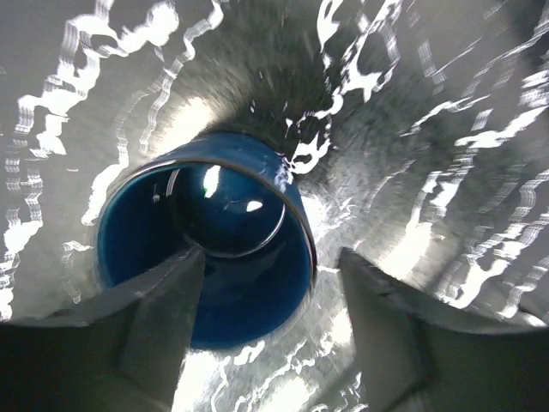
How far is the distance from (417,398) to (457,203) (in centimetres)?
17.1

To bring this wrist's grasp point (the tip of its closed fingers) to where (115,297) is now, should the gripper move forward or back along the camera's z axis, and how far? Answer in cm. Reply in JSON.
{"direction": "back", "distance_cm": 6.4}

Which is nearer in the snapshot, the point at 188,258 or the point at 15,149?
the point at 188,258

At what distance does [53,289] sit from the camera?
0.770ft

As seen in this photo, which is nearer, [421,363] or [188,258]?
[421,363]

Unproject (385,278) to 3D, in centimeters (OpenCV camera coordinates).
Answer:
(3.4, 2.2, 10.4)

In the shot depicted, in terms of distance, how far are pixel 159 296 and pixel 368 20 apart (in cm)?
17.0

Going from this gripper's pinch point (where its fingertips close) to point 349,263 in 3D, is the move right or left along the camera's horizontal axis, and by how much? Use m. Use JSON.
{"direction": "right", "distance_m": 0.031}

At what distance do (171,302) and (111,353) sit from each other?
4.0cm

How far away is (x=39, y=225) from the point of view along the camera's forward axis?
0.712ft

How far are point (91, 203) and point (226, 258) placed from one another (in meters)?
0.094

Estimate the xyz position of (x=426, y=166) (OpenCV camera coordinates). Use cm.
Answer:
(9.3, -2.6, 20.4)

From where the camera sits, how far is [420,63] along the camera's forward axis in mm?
183

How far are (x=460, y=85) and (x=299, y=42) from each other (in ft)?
0.308

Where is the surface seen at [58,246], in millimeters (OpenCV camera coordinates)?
(-146, 25, 223)

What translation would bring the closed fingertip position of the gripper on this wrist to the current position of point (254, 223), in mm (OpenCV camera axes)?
(-11, -11, 55)

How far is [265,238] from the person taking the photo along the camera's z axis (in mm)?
205

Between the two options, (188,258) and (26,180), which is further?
(26,180)

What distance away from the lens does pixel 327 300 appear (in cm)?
23.9

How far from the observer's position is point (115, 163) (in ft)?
0.664

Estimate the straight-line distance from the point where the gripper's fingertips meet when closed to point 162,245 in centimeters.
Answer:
6.4

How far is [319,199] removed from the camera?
0.212m

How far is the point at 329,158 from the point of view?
0.202 metres

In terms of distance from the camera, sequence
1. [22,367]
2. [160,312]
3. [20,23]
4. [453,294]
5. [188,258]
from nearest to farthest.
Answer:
[22,367], [160,312], [188,258], [20,23], [453,294]

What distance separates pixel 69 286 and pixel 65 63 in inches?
5.79

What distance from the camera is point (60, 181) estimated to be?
0.677 feet

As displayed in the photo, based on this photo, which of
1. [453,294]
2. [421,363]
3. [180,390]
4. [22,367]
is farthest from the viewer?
[180,390]
